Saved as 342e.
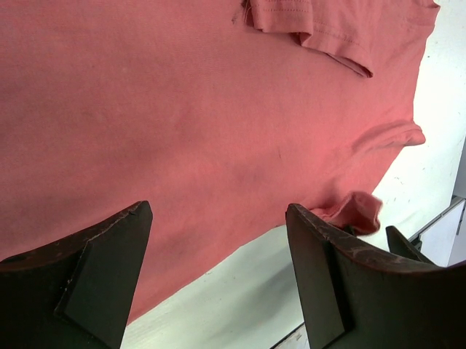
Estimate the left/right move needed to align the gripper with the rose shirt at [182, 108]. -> Left by 25 mm.
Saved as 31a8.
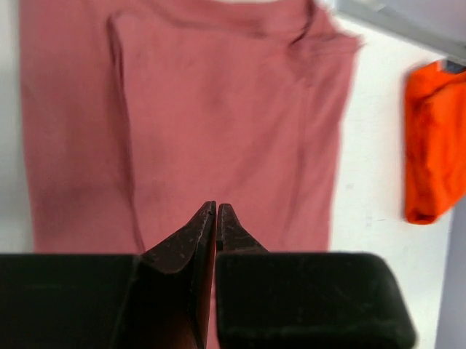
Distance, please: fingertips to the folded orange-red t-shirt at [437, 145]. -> 373 mm.
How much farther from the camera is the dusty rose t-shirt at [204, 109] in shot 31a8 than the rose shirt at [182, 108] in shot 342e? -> 30 mm.
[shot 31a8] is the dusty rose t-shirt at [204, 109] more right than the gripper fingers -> No.
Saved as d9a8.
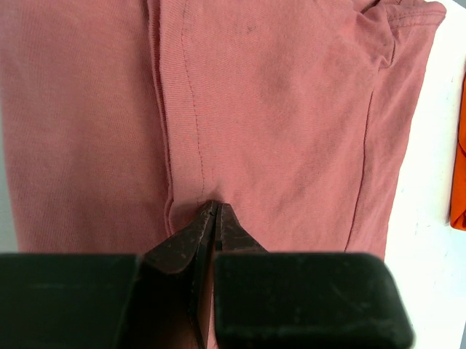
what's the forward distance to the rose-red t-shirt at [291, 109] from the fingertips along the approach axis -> 54 mm.
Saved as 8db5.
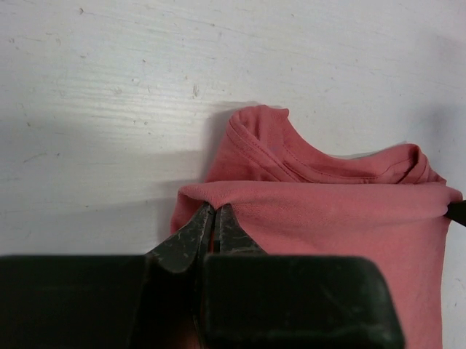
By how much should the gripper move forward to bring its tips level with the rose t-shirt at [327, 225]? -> 32 mm.
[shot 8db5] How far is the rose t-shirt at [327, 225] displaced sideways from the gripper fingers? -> Right by 85 mm.
